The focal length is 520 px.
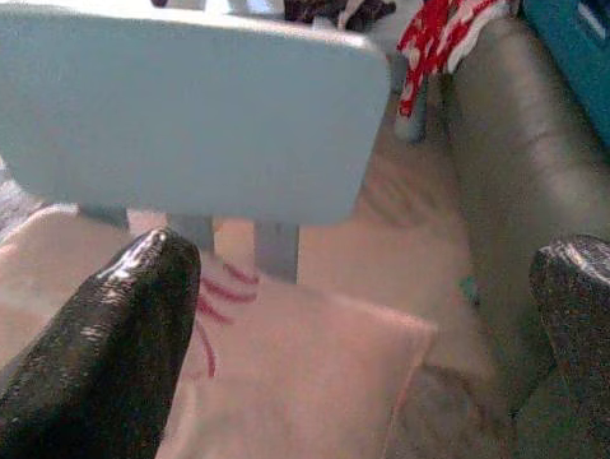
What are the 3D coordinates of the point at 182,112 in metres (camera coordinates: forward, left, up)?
(0.426, 0.100, 0.096)

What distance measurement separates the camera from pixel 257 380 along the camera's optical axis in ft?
1.302

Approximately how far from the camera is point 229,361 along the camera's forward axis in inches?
15.88

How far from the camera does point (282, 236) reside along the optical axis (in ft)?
1.683

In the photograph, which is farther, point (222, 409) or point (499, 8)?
point (499, 8)

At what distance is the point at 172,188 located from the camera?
48.1 cm

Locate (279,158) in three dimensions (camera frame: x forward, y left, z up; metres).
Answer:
(0.449, 0.021, 0.061)

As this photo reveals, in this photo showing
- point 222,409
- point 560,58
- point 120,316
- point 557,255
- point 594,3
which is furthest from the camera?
point 560,58

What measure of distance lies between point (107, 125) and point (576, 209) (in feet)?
1.650

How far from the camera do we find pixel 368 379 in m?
0.420

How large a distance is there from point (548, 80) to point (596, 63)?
10.7 centimetres

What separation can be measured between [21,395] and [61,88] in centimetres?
41.9

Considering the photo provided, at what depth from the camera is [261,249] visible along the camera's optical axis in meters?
0.523

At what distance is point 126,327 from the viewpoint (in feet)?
0.231

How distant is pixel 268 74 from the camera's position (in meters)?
0.397

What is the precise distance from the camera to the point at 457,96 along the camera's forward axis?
3.350ft

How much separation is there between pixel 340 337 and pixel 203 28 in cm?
26.8

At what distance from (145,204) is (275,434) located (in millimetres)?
247

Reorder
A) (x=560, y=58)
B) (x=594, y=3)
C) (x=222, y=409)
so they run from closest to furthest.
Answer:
(x=222, y=409) < (x=594, y=3) < (x=560, y=58)

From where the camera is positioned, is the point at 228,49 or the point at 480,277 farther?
the point at 480,277

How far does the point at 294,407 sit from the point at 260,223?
0.186m

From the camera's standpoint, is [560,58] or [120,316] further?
[560,58]

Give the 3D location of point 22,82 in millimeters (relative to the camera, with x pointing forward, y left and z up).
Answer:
(421, 227, 119)
